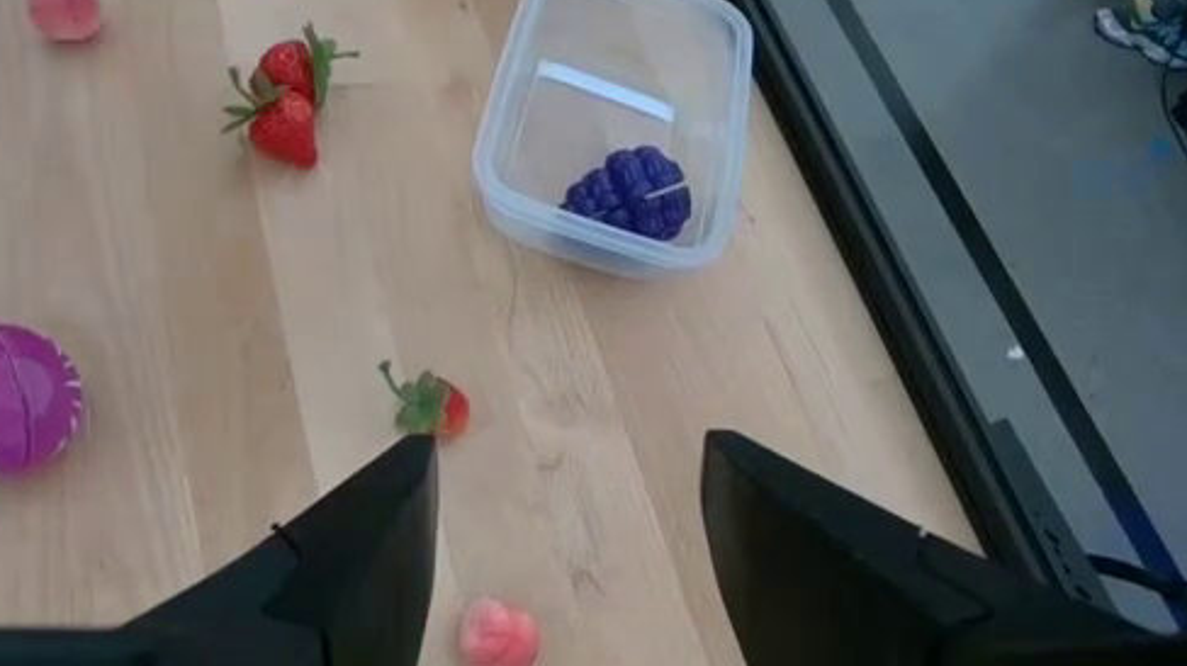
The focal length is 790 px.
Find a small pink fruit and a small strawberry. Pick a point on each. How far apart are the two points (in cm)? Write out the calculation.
Small pink fruit: pixel (497, 640), depth ≈ 29.3 cm
Small strawberry: pixel (276, 115), depth ≈ 36.3 cm
Difference in the image plane ≈ 23.8 cm
Depth difference = 36.3 - 29.3 = 7.0 cm
Straight-line distance = √(difference in the image plane² + depth difference²) = √(23.8² + 7.0²) = 24.8 cm
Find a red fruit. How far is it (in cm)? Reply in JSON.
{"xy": [64, 1], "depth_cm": 36.5}
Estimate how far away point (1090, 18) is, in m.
2.12
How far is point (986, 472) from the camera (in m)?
0.37
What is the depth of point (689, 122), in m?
0.44
